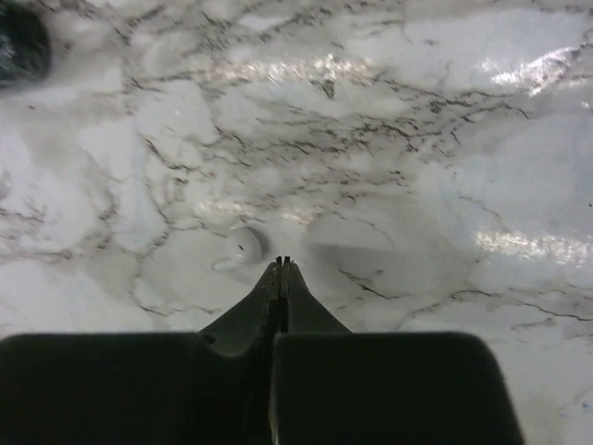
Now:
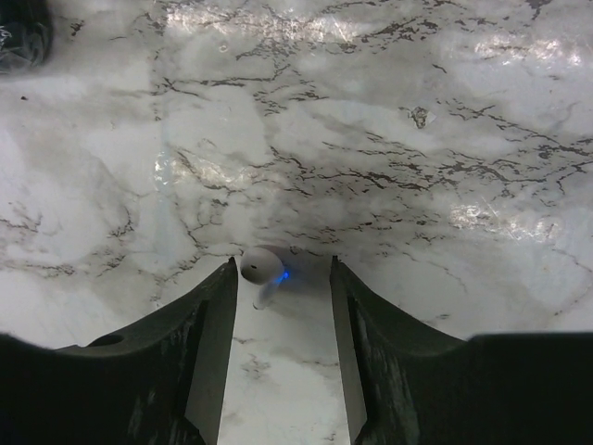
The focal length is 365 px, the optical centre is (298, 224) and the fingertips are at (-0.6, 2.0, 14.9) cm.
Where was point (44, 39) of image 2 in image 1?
[43, 57]
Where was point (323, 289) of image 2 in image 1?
[272, 254]
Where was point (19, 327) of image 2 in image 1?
[32, 314]
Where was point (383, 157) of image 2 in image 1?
[304, 126]
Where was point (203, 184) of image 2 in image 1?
[167, 166]
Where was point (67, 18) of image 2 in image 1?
[61, 40]
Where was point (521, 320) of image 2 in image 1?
[446, 270]
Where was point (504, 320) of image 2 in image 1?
[431, 272]
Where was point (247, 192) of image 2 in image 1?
[202, 169]
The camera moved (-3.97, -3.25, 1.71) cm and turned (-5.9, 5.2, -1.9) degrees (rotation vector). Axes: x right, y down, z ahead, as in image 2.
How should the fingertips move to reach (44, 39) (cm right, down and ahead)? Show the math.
Match in image 1: (43, 57)
Lens distortion: small
Corrected for the turn = (43, 57) rotated by (5.9, -5.2, 1.9) degrees = (-20, -16)
Shift in x = -20 − 44 = -64 px
Pixels from centre = -20 − 298 = -318 px
Depth = (focal length × move right − pixels from centre × move ahead) ÷ shift = (365 × (-3.97) − (-318) × 1.71) ÷ (-64) = (-1449.05 − (-543.78)) ÷ (-64) = -905.27 ÷ (-64) = 14.1 cm
Right of the camera ≈ -9.9 cm
Down from the camera ≈ -7.2 cm
From the fingertips = (right, down, depth) − fingertips = (-9.9, -7.2, 14.1) − (-0.6, 2.0, 14.9) = (-9.3, -9.2, -0.8) cm
Between the fingers? no
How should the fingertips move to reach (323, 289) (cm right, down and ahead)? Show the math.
Match in image 1: (272, 254)
Lens distortion: small
Corrected for the turn = (272, 254) rotated by (5.9, -5.2, 1.9) degrees = (238, 215)
Shift in x = 238 − 323 = -85 px
Pixels from centre = 238 − 298 = -60 px
Depth = (focal length × move right − pixels from centre × move ahead) ÷ shift = (365 × (-3.97) − (-60) × 1.71) ÷ (-85) = (-1449.05 − (-102.6)) ÷ (-85) = -1346.45 ÷ (-85) = 15.8 cm
Right of the camera = (x − centre x) × depth ÷ focal length = (323 − 298) × 15.8 ÷ 365 = 1.1 cm
Down from the camera = (y − centre y) × depth ÷ focal length = (289 − 224) × 15.8 ÷ 365 = 2.8 cm
From the fingertips = (right, down, depth) − fingertips = (1.1, 2.8, 15.8) − (-0.6, 2.0, 14.9) = (1.7, 0.8, 0.9) cm
Between the fingers? maybe
